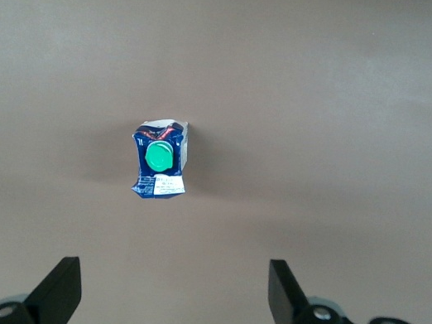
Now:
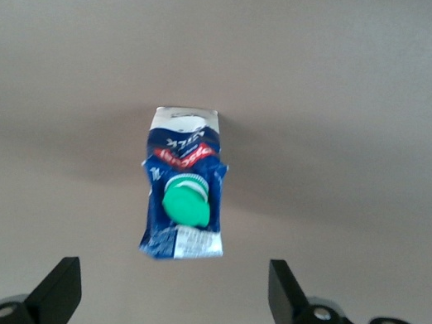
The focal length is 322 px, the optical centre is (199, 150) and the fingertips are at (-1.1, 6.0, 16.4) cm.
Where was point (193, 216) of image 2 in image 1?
[164, 162]
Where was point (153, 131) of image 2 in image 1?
[139, 127]
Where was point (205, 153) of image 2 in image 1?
[171, 130]
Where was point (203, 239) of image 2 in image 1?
[171, 181]
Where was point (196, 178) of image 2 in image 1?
[165, 143]
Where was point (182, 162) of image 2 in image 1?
[157, 138]
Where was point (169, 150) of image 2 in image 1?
[149, 133]
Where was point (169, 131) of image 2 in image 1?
[150, 127]
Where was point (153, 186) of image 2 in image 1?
[139, 149]
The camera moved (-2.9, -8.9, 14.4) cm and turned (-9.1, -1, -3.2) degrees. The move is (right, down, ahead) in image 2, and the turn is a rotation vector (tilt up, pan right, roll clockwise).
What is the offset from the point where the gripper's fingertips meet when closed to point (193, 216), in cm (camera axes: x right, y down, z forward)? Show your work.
In image 1: (164, 162)
Lens distortion: small
Without the rotation = (164, 162) rotated by (9.1, 1, 3.2) degrees = (170, 109)
Parallax in y = 109 - 216 = -107 px
Pixels from centre = 109 - 150 = -41 px
Depth = (focal length · move down - pixels from centre · move ahead) / parallax = (322 · (-8.9) - (-41) · 14.4) / (-107) = (-2865.8 - (-590.4)) / (-107) = -2275.4 / (-107) = 21.3 cm
Right of the camera = (x - centre x) · depth / focal length = (193 - 199) · 21.3 / 322 = -0.4 cm
Down from the camera = (y - centre y) · depth / focal length = (216 - 150) · 21.3 / 322 = 4.4 cm
Offset = (right, down, depth) - fingertips = (-0.4, 4.4, 21.3) - (-1.1, 6.0, 16.4) = (0.7, -1.6, 4.9) cm
Between the fingers? no
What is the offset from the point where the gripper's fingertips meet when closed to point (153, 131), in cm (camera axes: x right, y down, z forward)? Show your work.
In image 1: (139, 127)
Lens distortion: small
Without the rotation = (139, 127) rotated by (9.1, 1, 3.2) degrees = (146, 71)
Parallax in y = 71 - 131 = -60 px
Pixels from centre = 71 - 150 = -79 px
Depth = (focal length · move down - pixels from centre · move ahead) / parallax = (322 · (-8.9) - (-79) · 14.4) / (-60) = (-2865.8 - (-1137.6)) / (-60) = -1728.2 / (-60) = 28.8 cm
Right of the camera = (x - centre x) · depth / focal length = (153 - 199) · 28.8 / 322 = -4.1 cm
Down from the camera = (y - centre y) · depth / focal length = (131 - 150) · 28.8 / 322 = -1.7 cm
Offset = (right, down, depth) - fingertips = (-4.1, -1.7, 28.8) - (-1.1, 6.0, 16.4) = (-3.0, -7.7, 12.4) cm
Between the fingers? no
